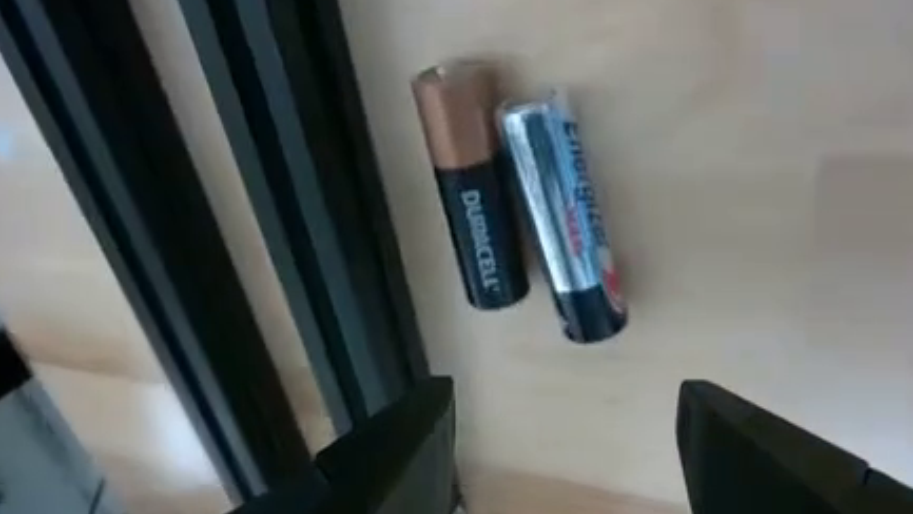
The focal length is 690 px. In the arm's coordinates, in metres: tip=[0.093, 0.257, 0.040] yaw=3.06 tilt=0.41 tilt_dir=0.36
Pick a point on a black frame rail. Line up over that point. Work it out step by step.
Black frame rail: pixel (283, 228)
Spot straight below the gripper: (619, 320)
Offset right in the image ~ -0.076 m
Offset up in the image ~ 0.010 m
Image right, in the arm's axes = (cos(yaw), sin(yaw)) = (cos(3.06), sin(3.06)) = (-0.997, 0.082)
Image up, in the arm's axes = (-sin(yaw), cos(yaw)) = (-0.082, -0.997)
Move = offset right * image right + offset up * image up = -0.076 * (-0.997, 0.082) + 0.010 * (-0.082, -0.997) = (0.075, -0.016) m
New position = tip + move = (0.093, 0.257) + (0.075, -0.016) = (0.168, 0.241) m
Distance to move = sqrt(0.075**2 + (-0.016)**2) = 0.077 m
Lined up to begin with (within 0.02 m)? 0.077 >= 0.02, so no
